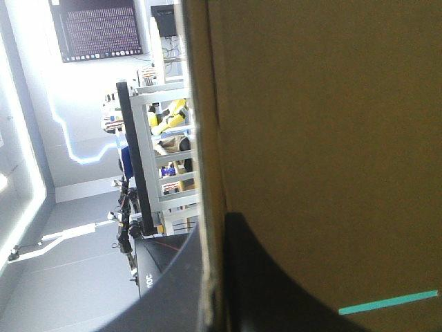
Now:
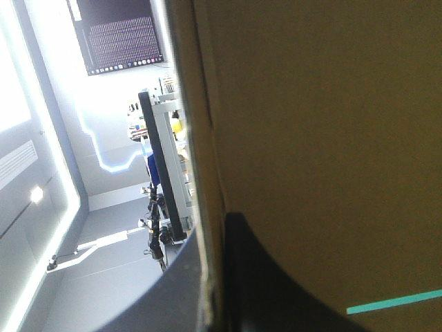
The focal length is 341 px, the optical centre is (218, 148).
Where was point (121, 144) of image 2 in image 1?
[94, 135]
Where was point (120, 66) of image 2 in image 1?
[97, 55]
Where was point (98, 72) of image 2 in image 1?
[73, 59]
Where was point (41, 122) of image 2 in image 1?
[9, 107]
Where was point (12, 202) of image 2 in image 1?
out of view
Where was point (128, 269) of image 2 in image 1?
[94, 263]
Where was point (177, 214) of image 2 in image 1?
[149, 208]
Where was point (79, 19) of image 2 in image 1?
[57, 3]
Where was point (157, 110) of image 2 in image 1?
[134, 102]
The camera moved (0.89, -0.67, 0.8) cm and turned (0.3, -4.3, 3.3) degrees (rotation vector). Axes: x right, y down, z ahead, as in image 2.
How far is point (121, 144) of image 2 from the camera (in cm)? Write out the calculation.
In image 1: (94, 135)
Lens distortion: small
Without the rotation = (94, 135) rotated by (-0.3, 4.3, -3.3) degrees = (122, 143)
Shift in x = 122 - 121 = 1 px, too small to triangulate
Depth by eye ~ 501.5 cm
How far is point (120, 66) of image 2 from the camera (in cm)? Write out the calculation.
In image 1: (97, 55)
Lens distortion: small
Without the rotation = (97, 55) rotated by (-0.3, 4.3, -3.3) degrees = (120, 65)
Shift in y = 65 - 66 = -1 px, too small to triangulate
Depth by eye ~ 479.1 cm
